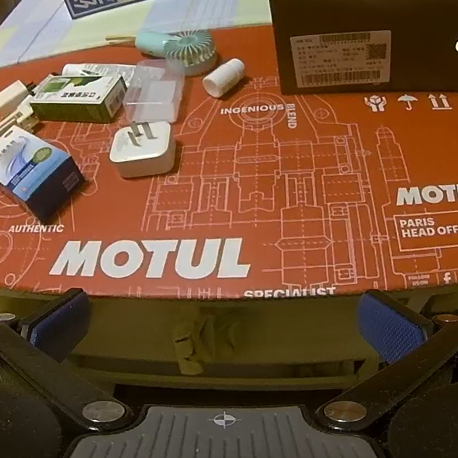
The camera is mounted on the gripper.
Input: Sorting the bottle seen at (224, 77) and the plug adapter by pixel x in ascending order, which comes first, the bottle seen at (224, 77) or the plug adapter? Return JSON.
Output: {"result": "the plug adapter"}
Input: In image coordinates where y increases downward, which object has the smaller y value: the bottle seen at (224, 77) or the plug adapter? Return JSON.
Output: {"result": "the bottle"}
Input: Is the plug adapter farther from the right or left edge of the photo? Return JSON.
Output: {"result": "right"}
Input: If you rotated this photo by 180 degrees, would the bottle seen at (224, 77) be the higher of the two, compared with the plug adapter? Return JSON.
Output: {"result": "no"}
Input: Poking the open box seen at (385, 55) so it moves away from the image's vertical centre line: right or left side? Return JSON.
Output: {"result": "left"}
